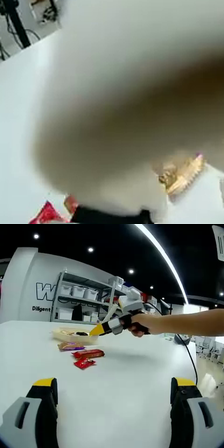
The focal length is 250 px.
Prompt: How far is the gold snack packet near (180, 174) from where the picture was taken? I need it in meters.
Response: 0.175m

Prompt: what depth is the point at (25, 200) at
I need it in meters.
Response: 0.224m

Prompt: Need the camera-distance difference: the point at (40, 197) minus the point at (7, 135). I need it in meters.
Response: -0.098m

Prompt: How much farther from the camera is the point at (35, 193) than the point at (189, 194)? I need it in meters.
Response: 0.057m

